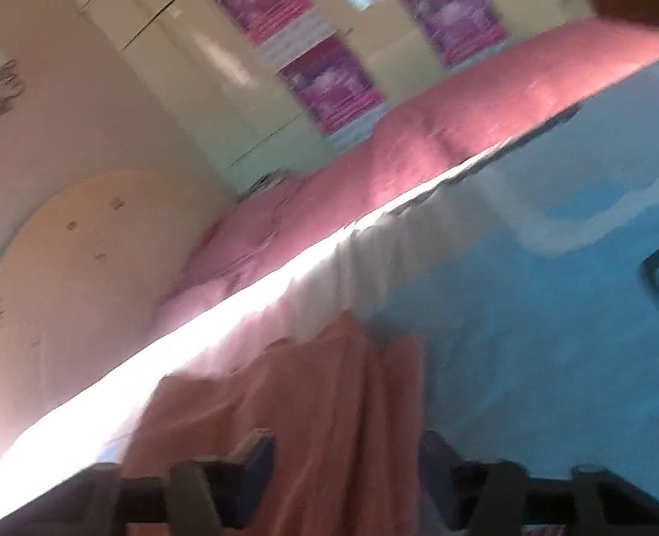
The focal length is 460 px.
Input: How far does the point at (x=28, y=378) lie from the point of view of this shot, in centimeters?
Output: 107.3 cm
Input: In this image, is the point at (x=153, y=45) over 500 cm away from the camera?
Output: No
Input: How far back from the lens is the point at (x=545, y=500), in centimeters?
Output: 7.3 cm
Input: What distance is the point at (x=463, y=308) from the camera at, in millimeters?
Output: 288 mm
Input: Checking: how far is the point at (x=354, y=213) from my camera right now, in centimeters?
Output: 129.4 cm
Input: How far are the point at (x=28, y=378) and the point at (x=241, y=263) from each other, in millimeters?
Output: 785 mm
